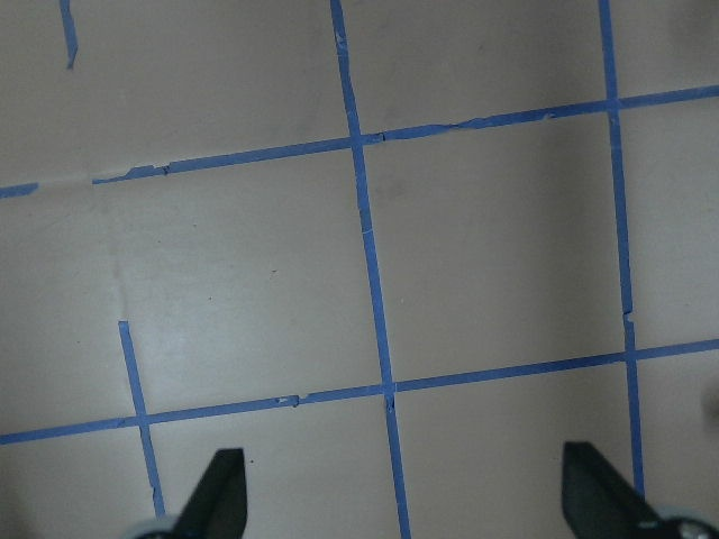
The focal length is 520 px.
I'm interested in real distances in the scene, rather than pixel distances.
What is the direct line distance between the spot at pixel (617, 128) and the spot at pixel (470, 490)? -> 38.1 centimetres
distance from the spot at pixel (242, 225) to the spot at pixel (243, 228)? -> 0.3 centimetres
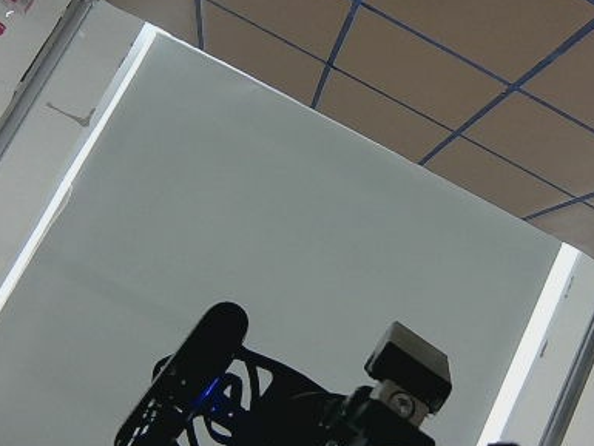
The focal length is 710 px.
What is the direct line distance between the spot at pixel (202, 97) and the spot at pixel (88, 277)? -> 68.5 centimetres
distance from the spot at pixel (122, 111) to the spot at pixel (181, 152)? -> 23.0 centimetres
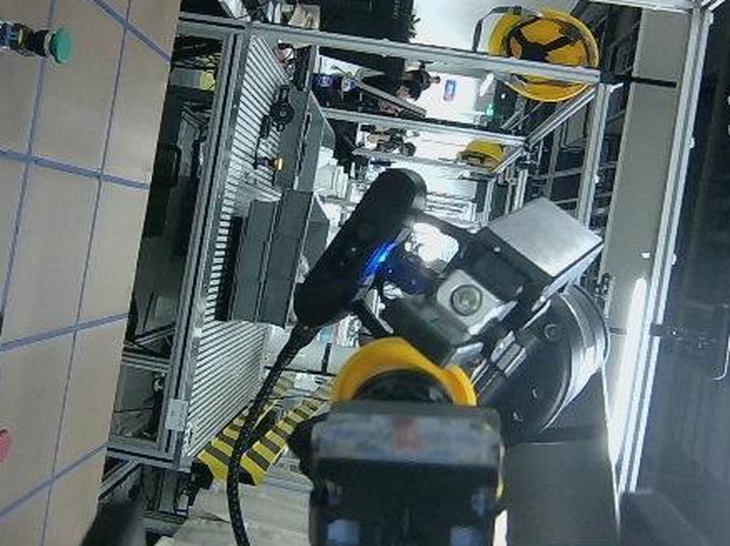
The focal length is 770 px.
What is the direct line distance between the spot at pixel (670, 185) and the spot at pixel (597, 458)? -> 112.0 centimetres
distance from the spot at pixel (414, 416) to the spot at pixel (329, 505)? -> 3.8 centimetres
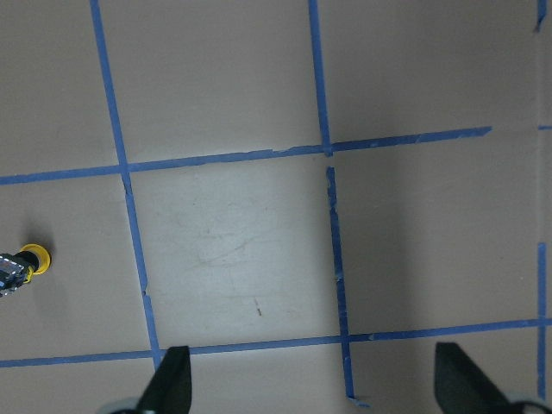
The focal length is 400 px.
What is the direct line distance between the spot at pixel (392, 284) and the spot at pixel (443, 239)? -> 7.9 centimetres
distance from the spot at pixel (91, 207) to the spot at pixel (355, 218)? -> 30.9 centimetres
